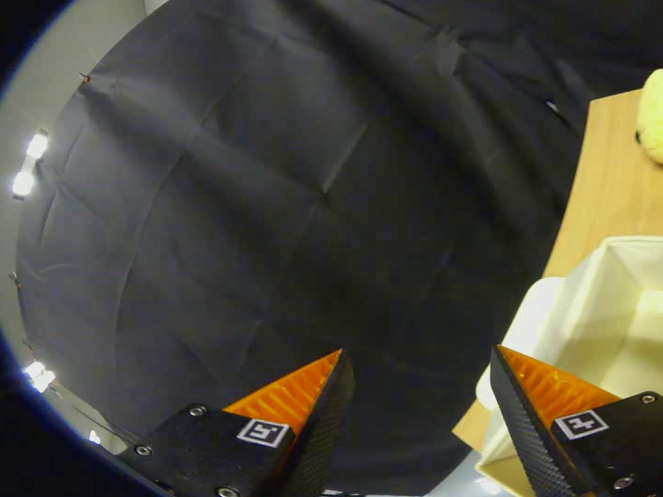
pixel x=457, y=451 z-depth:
32 inches
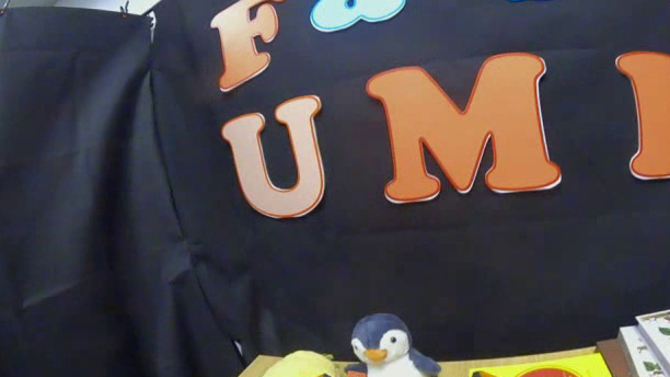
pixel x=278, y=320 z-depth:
40 inches
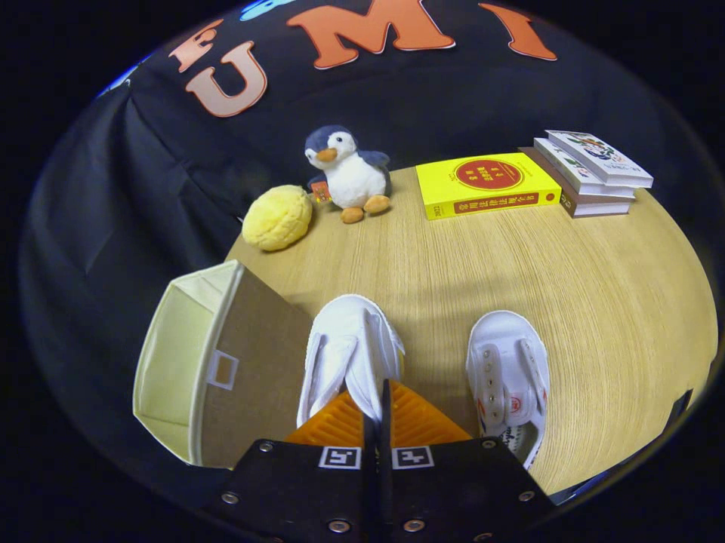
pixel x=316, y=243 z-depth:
19 inches
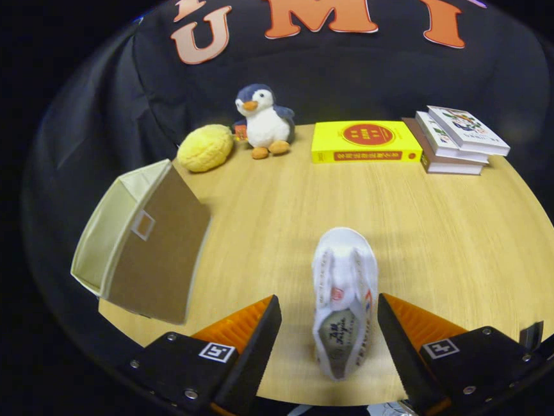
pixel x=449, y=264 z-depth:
9 inches
